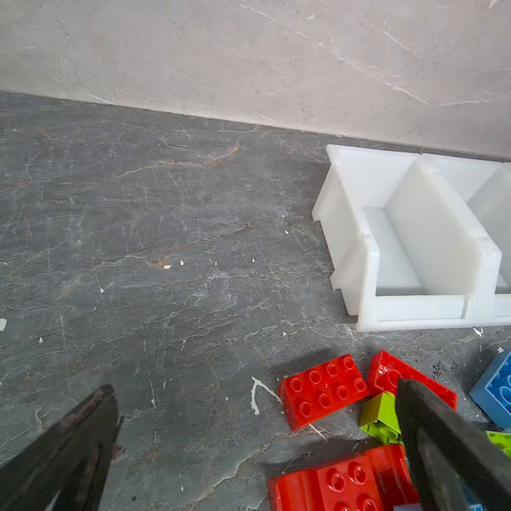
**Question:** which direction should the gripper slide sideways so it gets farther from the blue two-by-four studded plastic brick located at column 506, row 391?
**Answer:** left

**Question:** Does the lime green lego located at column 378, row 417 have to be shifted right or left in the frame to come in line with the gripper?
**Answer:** left

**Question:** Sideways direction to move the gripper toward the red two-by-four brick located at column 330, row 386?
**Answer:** right

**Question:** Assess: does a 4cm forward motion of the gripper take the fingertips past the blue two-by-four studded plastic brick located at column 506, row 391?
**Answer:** No.

